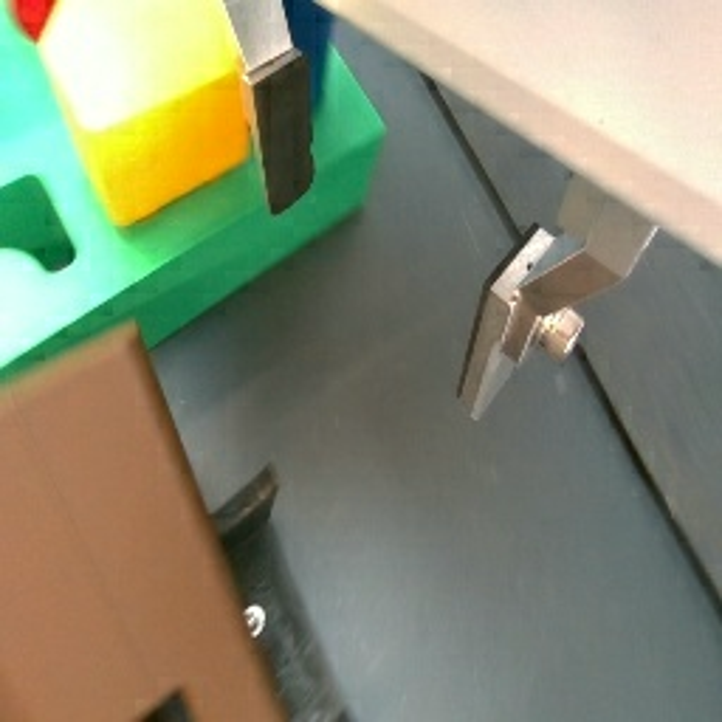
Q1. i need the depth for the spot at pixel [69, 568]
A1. 4.3 in

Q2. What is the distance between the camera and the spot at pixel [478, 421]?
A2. 10.1 in

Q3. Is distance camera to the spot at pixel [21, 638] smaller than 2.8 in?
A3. nope

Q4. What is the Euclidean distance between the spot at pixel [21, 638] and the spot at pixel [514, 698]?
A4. 8.2 in

